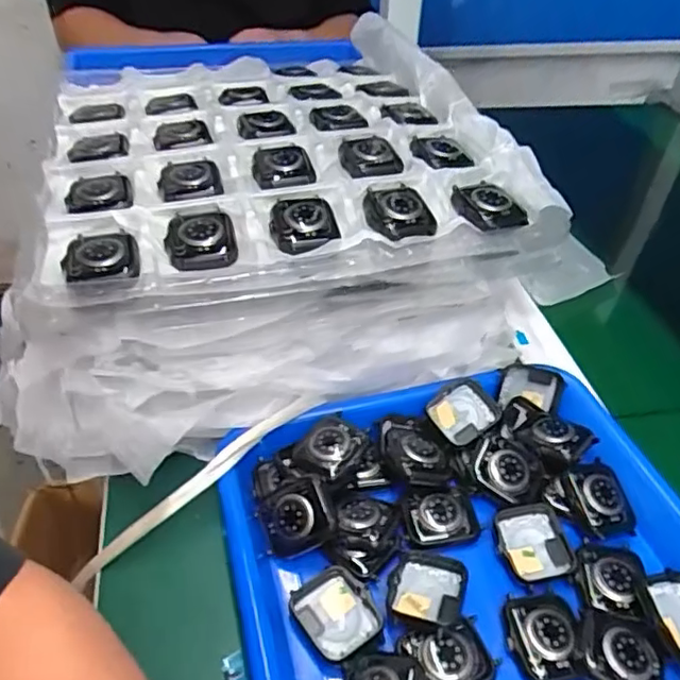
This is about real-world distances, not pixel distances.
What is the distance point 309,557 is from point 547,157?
2.654ft

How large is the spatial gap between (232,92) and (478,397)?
0.309m

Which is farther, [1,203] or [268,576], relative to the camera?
[1,203]

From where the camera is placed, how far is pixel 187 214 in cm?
37.1

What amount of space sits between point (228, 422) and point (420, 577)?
14.2cm

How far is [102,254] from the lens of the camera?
34.0cm

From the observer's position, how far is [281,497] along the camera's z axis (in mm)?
349

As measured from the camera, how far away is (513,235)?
380 mm

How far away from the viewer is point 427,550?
0.353 m

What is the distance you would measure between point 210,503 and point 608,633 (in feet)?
0.719

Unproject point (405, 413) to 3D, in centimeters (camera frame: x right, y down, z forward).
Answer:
(4.2, 4.8, 40.9)

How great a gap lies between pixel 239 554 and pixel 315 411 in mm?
98

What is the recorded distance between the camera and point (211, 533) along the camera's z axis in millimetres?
367

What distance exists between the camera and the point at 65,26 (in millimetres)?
1245

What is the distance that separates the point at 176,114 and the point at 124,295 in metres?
0.209

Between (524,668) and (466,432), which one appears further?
(466,432)

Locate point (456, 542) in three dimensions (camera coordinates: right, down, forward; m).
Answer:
(0.066, 0.115, 0.358)

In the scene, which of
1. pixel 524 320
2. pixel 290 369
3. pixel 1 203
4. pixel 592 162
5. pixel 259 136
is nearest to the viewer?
pixel 290 369

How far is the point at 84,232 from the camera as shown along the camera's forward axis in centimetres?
36.0

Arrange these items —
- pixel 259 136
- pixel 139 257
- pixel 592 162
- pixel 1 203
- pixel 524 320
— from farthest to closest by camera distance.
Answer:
pixel 1 203
pixel 592 162
pixel 524 320
pixel 259 136
pixel 139 257

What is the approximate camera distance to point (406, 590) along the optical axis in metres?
0.335

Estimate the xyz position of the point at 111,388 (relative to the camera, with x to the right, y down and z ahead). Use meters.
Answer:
(-0.129, 0.027, 0.356)
